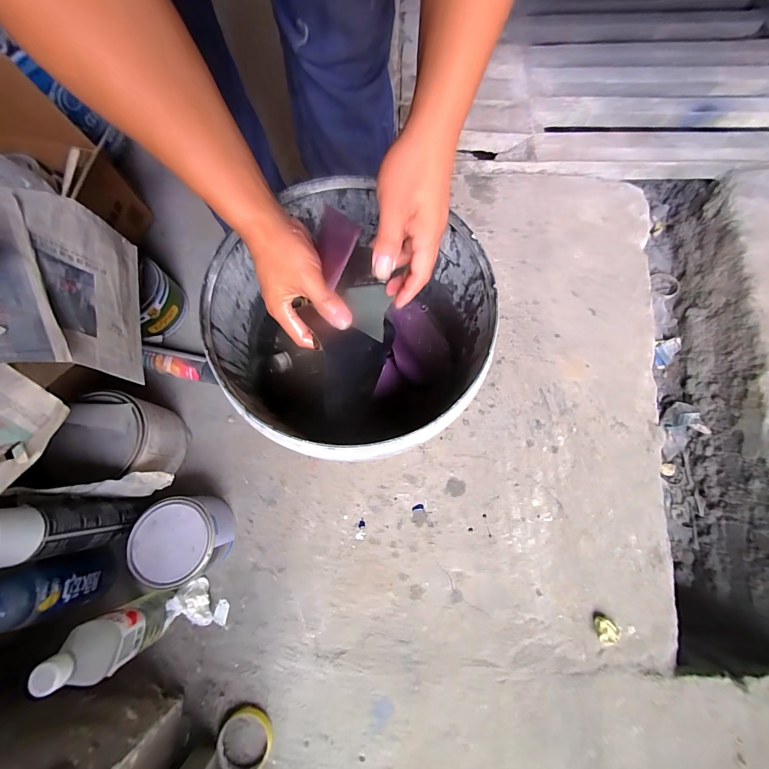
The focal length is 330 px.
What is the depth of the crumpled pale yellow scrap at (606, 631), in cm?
56.0
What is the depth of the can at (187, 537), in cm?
55.8
